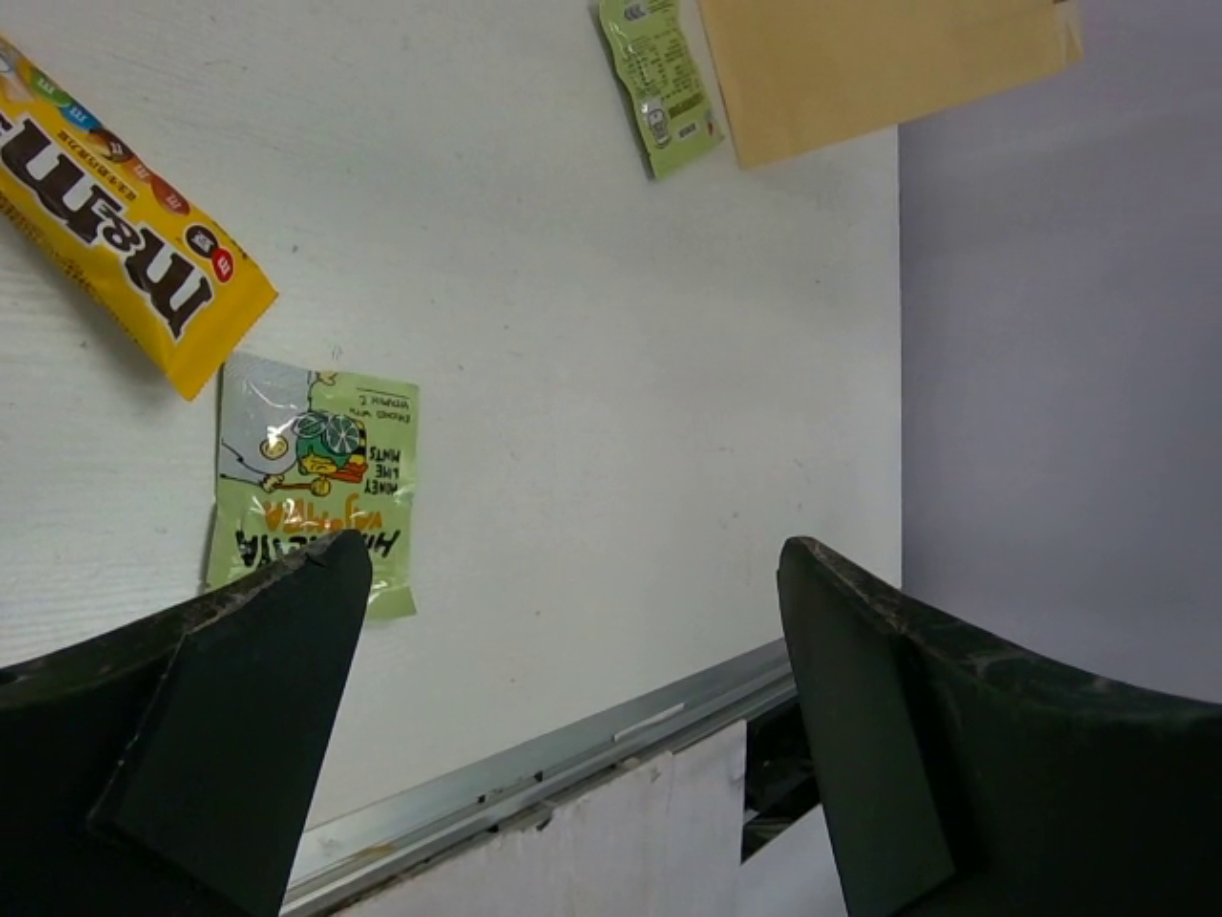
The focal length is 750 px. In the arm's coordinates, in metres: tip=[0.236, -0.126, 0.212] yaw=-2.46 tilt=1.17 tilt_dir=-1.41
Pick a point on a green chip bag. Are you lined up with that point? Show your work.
Green chip bag: at (316, 447)
Spot straight below the gripper: (186, 525)
Error right in the picture ≈ 0.047 m
Error up in the picture ≈ 0.031 m
Picture right, in the arm's axes = (cos(yaw), sin(yaw)) = (cos(-2.46), sin(-2.46)) = (-0.777, -0.630)
Picture up, in the arm's axes = (-sin(yaw), cos(yaw)) = (0.630, -0.777)
Move = error right · picture right + error up · picture up = 0.047 · (-0.777, -0.630) + 0.031 · (0.630, -0.777) = (-0.017, -0.054) m
Goal = tip + move = (0.236, -0.126) + (-0.017, -0.054) = (0.219, -0.180) m
Length of the move = √((-0.017)² + (-0.054)²) = 0.057 m
Lined up (within 0.02 m)? 0.057 ≥ 0.02, so no
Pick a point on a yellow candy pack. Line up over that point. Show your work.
Yellow candy pack: at (149, 256)
Spot straight below the gripper: (186, 525)
Error right in the picture ≈ -0.024 m
Error up in the picture ≈ 0.090 m
Picture right, in the arm's axes = (cos(yaw), sin(yaw)) = (cos(-2.46), sin(-2.46)) = (-0.777, -0.630)
Picture up, in the arm's axes = (-sin(yaw), cos(yaw)) = (0.630, -0.777)
Move = error right · picture right + error up · picture up = -0.024 · (-0.777, -0.630) + 0.090 · (0.630, -0.777) = (0.075, -0.055) m
Goal = tip + move = (0.236, -0.126) + (0.075, -0.055) = (0.311, -0.181) m
Length of the move = √(0.075² + (-0.055)²) = 0.093 m
Lined up already (within 0.02 m)? 0.093 ≥ 0.02, so no
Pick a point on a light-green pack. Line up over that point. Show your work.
Light-green pack: at (655, 65)
Spot straight below the gripper: (186, 525)
Error right in the picture ≈ 0.259 m
Error up in the picture ≈ 0.281 m
Picture right, in the arm's axes = (cos(yaw), sin(yaw)) = (cos(-2.46), sin(-2.46)) = (-0.777, -0.630)
Picture up, in the arm's axes = (-sin(yaw), cos(yaw)) = (0.630, -0.777)
Move = error right · picture right + error up · picture up = 0.259 · (-0.777, -0.630) + 0.281 · (0.630, -0.777) = (-0.024, -0.382) m
Goal = tip + move = (0.236, -0.126) + (-0.024, -0.382) = (0.212, -0.508) m
Length of the move = √((-0.024)² + (-0.382)²) = 0.383 m
Lined up already (within 0.02 m)? 0.383 ≥ 0.02, so no
